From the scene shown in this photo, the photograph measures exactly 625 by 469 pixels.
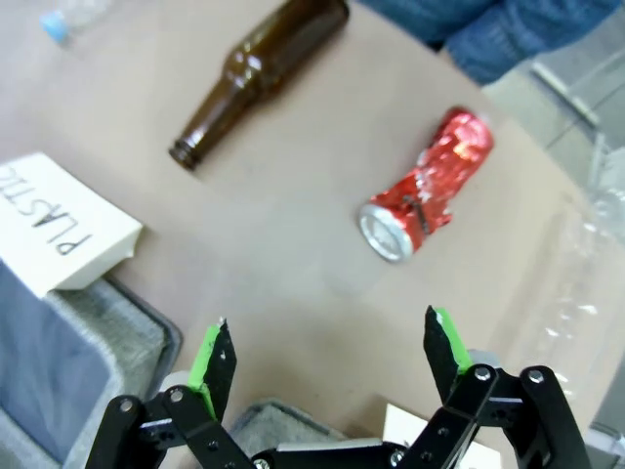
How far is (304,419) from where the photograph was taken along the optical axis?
0.257 m

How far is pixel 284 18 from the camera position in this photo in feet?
0.792

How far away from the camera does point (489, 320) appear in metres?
0.287

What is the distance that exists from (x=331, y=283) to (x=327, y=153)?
10.4 cm

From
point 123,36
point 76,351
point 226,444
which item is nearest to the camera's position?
point 226,444

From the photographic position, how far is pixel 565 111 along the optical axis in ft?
4.763

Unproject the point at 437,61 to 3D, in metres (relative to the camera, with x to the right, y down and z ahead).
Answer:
(0.124, -0.178, 0.308)

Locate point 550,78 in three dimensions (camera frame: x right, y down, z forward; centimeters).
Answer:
(123.2, -84.0, 141.8)

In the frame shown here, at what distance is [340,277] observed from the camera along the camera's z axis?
276 millimetres

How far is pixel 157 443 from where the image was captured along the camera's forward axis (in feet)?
0.300

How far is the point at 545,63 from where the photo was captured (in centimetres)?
138.3

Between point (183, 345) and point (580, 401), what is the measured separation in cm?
41.6

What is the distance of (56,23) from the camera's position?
233 mm

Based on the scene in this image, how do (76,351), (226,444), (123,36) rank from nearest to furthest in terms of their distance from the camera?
1. (226,444)
2. (76,351)
3. (123,36)

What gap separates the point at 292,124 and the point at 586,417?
1.486 feet

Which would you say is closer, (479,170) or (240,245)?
(240,245)

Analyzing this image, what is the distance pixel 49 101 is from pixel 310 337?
33.1cm

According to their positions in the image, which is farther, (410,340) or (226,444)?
(410,340)

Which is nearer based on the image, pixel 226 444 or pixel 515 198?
pixel 226 444

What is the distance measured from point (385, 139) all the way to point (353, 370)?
0.193 metres

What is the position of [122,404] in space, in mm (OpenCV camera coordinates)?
(-58, 50, 90)

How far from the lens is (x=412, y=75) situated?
0.302 meters

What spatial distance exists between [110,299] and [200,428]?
172 millimetres
